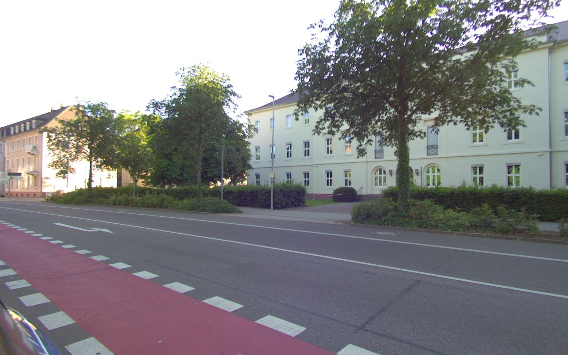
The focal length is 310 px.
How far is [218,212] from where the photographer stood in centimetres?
1970

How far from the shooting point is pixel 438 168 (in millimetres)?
31177

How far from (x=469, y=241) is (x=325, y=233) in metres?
4.30

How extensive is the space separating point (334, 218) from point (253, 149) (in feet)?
104

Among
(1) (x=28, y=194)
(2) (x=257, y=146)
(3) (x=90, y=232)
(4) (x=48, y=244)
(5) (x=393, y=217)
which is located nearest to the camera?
(4) (x=48, y=244)

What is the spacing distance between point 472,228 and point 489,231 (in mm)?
498

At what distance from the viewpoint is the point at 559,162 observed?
25.2 meters

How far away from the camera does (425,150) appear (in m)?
31.6

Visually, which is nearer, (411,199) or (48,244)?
(48,244)

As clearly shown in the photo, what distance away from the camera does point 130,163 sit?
2696cm

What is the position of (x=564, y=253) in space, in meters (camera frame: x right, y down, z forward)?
(6.59, 1.75, 7.34)

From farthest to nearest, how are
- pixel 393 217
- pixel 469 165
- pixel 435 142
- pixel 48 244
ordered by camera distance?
1. pixel 435 142
2. pixel 469 165
3. pixel 393 217
4. pixel 48 244

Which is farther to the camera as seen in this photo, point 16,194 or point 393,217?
point 16,194

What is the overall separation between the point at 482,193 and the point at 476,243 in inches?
336

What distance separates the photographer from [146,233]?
10013 mm

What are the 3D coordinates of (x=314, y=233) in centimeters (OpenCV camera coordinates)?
(105, 186, 1070)

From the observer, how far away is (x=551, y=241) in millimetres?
9224

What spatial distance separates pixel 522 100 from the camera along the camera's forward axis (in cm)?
1069

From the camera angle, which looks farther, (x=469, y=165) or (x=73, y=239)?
(x=469, y=165)

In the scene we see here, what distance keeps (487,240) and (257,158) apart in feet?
130

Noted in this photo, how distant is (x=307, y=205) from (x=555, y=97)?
72.5 feet

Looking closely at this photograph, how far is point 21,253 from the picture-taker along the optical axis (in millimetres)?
6866

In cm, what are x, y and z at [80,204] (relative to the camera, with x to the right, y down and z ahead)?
(-1986, 254, 3011)
